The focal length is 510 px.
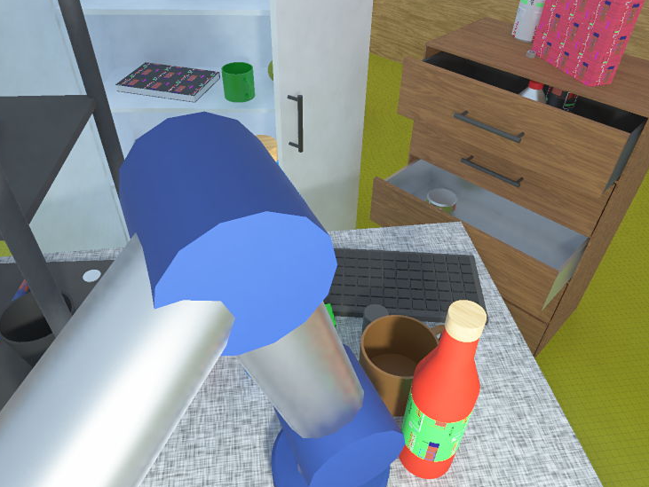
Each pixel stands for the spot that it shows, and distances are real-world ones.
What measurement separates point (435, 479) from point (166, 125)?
459 mm

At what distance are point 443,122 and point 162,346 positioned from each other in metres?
1.07

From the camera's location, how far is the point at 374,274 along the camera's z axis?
749 mm

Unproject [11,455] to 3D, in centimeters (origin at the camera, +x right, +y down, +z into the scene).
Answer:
(-12.5, 8.5, 20.2)

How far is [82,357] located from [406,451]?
0.41 m

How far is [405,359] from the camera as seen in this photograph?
2.143 feet

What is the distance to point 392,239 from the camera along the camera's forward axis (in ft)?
2.74

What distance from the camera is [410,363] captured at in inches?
25.57

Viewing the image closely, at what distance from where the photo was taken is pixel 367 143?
7.613 feet

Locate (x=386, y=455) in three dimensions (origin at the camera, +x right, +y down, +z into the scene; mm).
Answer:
(55, 187, 452)

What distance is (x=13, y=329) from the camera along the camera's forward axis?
606 millimetres

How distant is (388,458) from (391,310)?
0.870 feet

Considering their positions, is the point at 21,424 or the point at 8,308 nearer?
the point at 21,424

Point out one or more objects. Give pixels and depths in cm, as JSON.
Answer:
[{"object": "bottle", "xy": [443, 394], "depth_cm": 44.9}, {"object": "mug", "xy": [395, 356], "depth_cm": 65.7}]

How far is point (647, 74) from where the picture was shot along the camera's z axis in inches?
43.52

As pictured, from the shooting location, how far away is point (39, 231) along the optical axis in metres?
1.30
